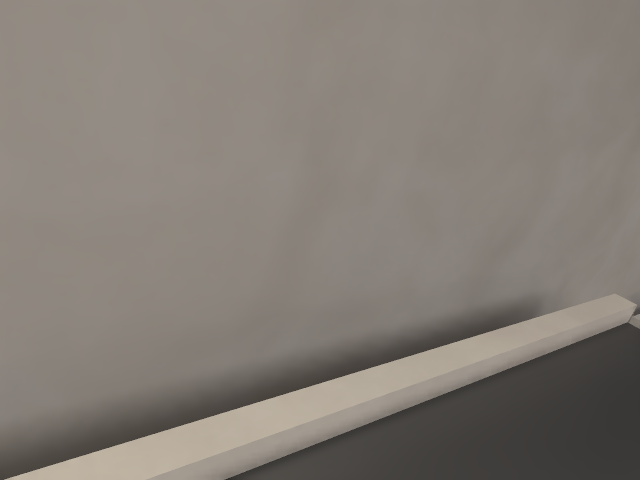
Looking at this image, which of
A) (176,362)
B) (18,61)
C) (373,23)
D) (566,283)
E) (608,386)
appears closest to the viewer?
(18,61)

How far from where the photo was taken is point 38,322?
0.540 m

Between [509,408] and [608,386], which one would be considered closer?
[509,408]

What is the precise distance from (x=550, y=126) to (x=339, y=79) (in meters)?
0.602

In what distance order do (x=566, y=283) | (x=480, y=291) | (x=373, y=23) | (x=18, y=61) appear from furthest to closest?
(x=566, y=283)
(x=480, y=291)
(x=373, y=23)
(x=18, y=61)

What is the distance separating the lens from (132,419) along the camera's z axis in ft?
2.274

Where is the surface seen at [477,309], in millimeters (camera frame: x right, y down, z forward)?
(466, 205, 1113)

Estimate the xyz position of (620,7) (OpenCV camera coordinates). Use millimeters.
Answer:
(665, -514, 833)

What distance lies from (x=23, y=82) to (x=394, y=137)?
1.784 ft

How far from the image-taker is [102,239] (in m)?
0.532

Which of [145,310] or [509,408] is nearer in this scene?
[145,310]

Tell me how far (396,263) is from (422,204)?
144 millimetres

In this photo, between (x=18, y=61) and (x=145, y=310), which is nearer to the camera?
(x=18, y=61)

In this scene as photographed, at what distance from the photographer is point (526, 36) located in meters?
0.740

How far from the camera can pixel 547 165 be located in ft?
3.160

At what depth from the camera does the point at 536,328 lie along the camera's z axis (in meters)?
0.880

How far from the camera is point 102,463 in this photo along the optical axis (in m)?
0.464

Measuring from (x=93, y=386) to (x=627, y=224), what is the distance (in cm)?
167.9

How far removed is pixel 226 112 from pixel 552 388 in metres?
0.833

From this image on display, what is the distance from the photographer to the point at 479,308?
1116mm

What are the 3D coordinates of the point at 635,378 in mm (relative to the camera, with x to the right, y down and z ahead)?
(721, 316, 860)

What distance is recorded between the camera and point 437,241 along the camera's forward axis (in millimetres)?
887

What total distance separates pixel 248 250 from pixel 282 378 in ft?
1.139
